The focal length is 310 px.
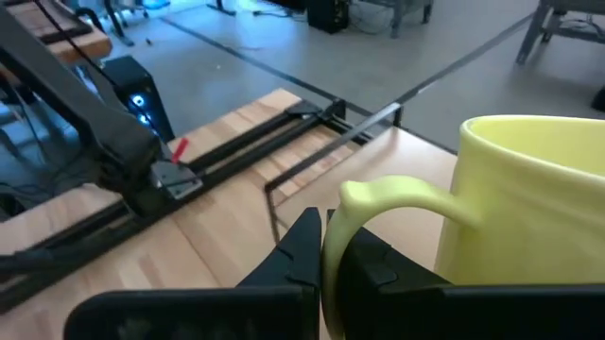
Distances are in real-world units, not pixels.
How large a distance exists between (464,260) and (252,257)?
36.7 cm

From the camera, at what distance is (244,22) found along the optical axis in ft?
12.999

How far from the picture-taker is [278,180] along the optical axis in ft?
0.964

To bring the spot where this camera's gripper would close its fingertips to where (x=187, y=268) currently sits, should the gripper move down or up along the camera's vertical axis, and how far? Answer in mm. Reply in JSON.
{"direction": "down", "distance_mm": 121}

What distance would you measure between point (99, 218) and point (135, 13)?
4876 mm

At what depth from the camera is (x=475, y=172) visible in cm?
9.1

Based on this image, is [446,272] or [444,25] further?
[444,25]

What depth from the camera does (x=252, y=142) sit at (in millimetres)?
617

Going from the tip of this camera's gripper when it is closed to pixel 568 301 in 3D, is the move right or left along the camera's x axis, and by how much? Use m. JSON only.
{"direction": "right", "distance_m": 0.021}

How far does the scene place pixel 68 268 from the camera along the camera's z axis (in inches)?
16.83

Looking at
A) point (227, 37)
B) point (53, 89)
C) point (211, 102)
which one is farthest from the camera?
point (227, 37)

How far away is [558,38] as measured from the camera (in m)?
2.919

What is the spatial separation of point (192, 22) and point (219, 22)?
40.9cm

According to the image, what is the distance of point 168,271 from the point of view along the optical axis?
16.80 inches

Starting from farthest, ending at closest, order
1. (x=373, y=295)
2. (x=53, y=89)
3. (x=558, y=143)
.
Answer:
(x=53, y=89), (x=558, y=143), (x=373, y=295)

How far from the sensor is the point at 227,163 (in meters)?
0.566

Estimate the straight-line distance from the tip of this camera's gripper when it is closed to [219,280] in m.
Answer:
0.350

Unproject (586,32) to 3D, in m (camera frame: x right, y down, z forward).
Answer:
(2.071, -0.986, 2.215)

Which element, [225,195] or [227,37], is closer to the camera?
[225,195]

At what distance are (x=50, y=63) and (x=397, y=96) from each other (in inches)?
89.64

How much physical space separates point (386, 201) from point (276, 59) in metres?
3.168

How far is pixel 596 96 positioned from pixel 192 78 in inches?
125.82

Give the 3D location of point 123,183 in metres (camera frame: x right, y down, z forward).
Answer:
(-0.246, 0.021, 0.424)

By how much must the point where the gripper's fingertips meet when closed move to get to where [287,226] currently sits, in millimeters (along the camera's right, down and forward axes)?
(-23, 37, 185)

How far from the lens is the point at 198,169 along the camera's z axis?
1.813 ft

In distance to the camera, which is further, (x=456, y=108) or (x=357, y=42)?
(x=357, y=42)

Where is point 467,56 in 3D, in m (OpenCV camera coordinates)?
(1.517, -1.025, 2.783)
